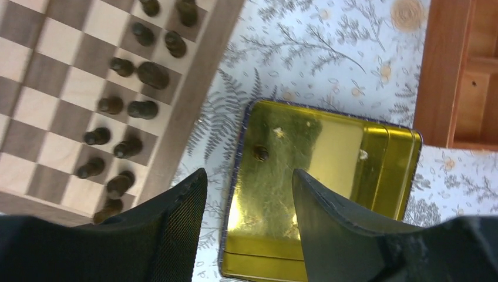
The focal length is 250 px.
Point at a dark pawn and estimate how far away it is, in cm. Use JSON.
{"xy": [151, 74], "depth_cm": 18.2}
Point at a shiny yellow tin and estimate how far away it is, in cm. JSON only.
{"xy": [357, 153], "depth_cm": 28.6}
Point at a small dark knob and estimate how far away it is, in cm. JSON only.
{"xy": [97, 137], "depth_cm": 21.2}
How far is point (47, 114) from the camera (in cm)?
22.0
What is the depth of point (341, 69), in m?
0.276
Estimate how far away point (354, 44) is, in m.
0.275
